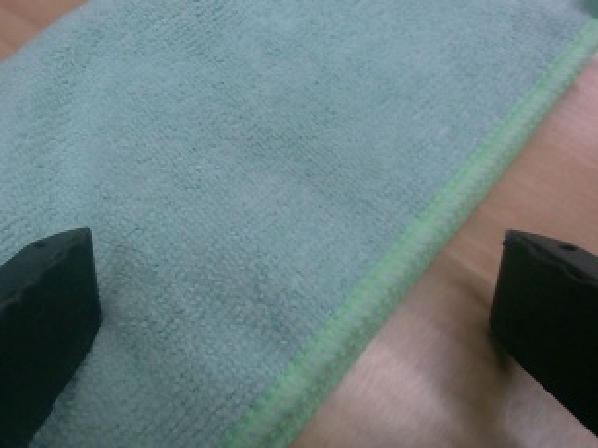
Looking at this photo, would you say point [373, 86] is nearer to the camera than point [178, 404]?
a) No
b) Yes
a)
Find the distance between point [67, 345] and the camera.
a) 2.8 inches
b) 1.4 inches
a)
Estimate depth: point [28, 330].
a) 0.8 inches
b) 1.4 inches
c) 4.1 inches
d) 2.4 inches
d)
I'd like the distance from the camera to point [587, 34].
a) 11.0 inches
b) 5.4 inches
b)
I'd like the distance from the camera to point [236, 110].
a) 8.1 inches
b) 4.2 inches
b)
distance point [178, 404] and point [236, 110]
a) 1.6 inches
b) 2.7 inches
b)
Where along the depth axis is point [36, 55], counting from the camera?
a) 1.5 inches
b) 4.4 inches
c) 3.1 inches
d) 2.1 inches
b)
